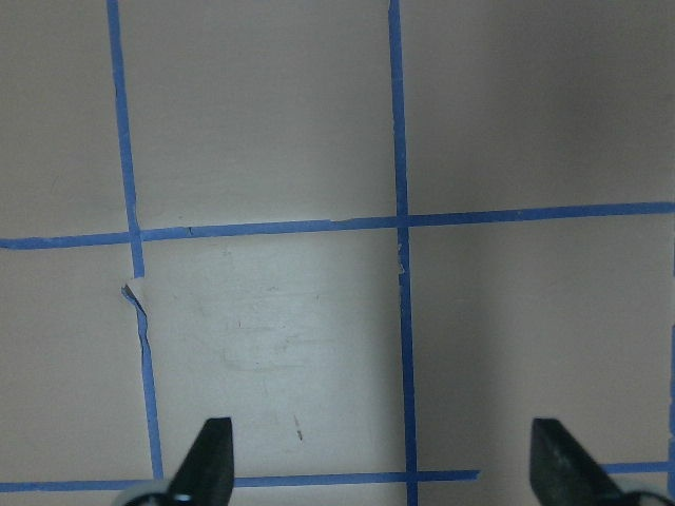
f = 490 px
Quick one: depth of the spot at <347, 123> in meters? 0.425 meters
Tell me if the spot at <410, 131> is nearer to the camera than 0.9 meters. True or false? true
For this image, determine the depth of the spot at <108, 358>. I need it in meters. 0.458 meters
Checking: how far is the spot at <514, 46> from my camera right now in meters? 0.414 meters
